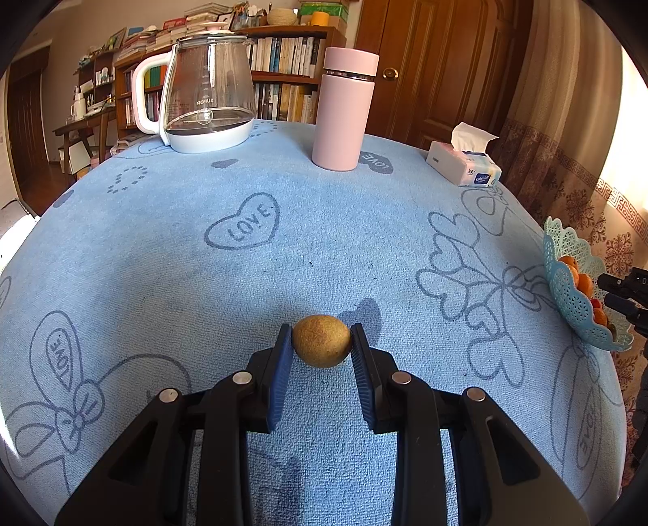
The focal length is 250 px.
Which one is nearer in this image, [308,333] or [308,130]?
[308,333]

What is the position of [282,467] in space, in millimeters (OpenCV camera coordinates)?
(-18, 94, 88)

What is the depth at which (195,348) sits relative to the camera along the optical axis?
12.3 cm

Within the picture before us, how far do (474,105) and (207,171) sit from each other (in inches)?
50.61

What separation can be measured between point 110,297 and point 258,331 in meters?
0.114

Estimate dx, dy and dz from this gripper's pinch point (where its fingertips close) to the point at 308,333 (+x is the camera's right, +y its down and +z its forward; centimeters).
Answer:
(-0.5, -0.5, -2.2)

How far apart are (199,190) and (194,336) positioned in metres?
0.164

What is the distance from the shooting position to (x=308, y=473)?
0.285ft

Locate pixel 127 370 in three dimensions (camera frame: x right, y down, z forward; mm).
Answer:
(-111, 59, 101)

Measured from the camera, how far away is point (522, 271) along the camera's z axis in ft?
0.731

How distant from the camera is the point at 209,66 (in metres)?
0.239

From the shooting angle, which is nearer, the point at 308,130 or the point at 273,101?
the point at 308,130

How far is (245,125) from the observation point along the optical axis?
1.054 feet

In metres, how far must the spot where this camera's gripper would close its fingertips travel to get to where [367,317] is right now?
0.041

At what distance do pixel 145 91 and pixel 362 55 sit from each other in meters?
1.767

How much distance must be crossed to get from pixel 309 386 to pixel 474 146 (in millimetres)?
464

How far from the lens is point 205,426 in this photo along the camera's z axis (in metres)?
0.053

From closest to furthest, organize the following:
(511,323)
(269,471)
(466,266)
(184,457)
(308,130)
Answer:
(184,457)
(269,471)
(511,323)
(466,266)
(308,130)

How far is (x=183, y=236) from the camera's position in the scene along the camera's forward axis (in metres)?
0.181

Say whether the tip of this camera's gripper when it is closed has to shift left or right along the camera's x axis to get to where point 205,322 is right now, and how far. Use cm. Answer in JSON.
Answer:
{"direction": "left", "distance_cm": 7.0}

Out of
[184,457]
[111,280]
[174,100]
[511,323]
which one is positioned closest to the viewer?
[184,457]

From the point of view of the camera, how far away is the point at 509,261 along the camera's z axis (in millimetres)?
231

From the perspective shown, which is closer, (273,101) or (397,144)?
(397,144)

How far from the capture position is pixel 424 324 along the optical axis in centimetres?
16.0

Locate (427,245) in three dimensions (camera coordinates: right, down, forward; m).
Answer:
(0.100, -0.020, 0.221)

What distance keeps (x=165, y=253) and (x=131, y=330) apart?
0.225 feet

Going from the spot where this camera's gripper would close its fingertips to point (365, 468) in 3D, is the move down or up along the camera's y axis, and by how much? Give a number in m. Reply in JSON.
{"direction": "down", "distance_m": 0.064}
